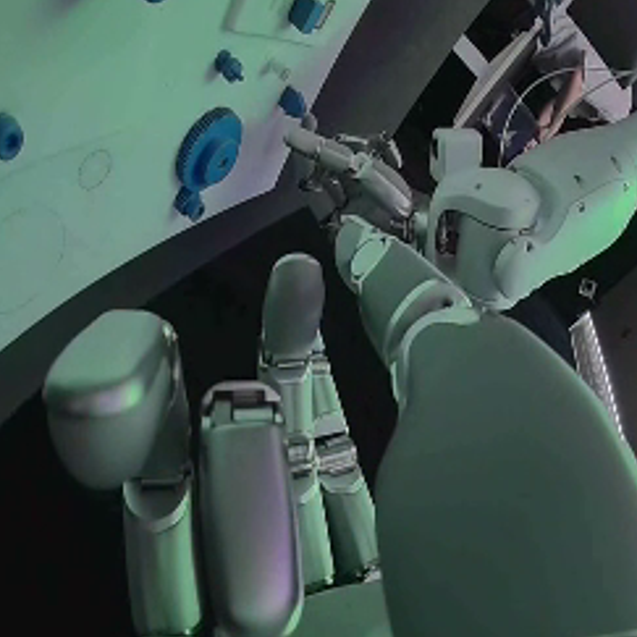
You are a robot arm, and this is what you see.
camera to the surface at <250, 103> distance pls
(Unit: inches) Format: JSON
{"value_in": 11.3}
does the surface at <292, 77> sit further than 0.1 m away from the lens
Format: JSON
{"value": true}
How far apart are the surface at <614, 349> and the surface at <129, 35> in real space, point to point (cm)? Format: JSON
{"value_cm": 265.8}
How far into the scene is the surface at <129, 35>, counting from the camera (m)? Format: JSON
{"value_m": 0.154}
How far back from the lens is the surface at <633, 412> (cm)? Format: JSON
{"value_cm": 141.0}
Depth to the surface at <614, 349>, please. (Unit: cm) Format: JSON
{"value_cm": 180.9}
